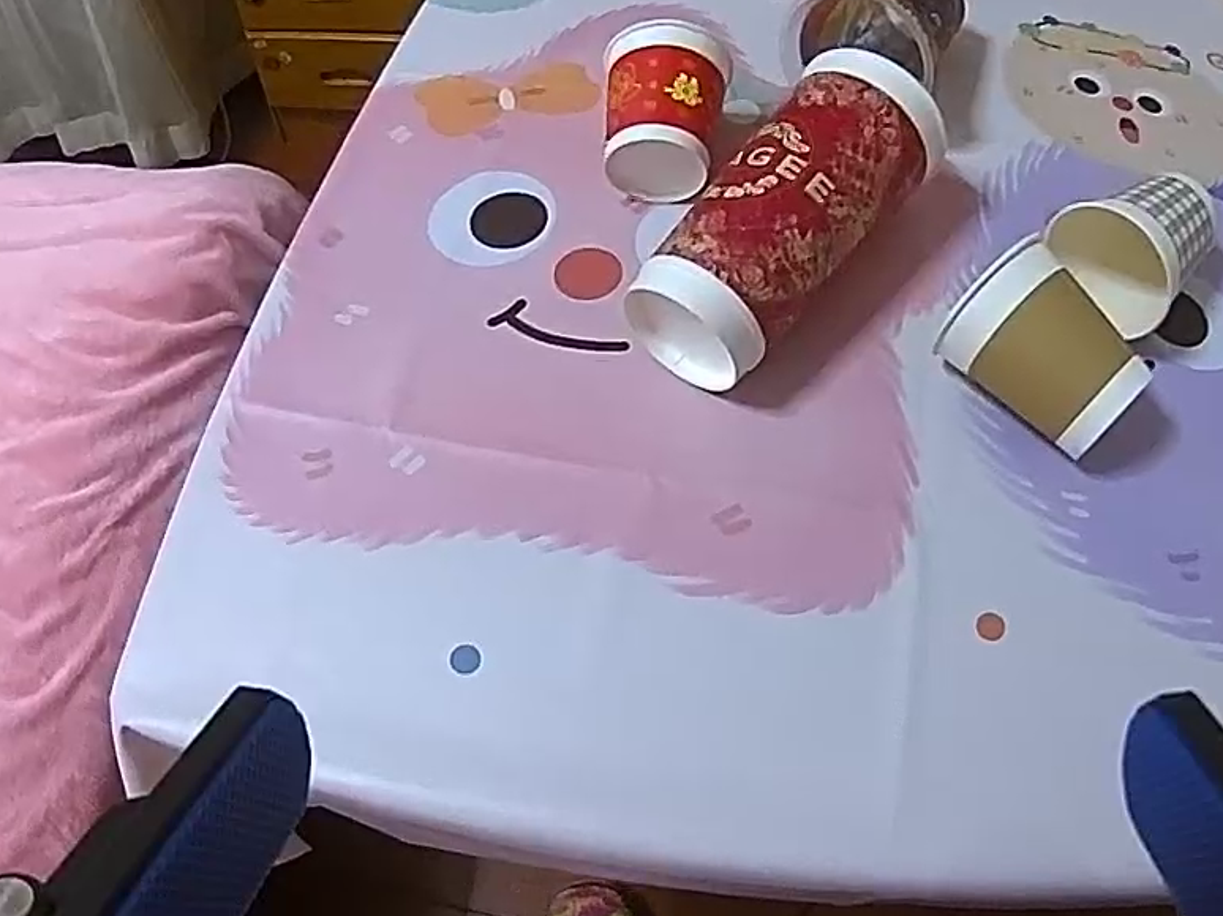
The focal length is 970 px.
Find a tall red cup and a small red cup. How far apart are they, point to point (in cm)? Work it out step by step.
Tall red cup: at (857, 131), depth ≈ 44.7 cm
Small red cup: at (664, 68), depth ≈ 49.1 cm
Gap across the image ≈ 10.6 cm
Depth gap = 49.1 − 44.7 = 4.4 cm
Straight-line distance = √(gap across the image² + depth gap²) = √(10.6² + 4.4²) = 11.5 cm
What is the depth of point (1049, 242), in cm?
48.1
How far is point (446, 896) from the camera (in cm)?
92.0
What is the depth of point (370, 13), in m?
1.26
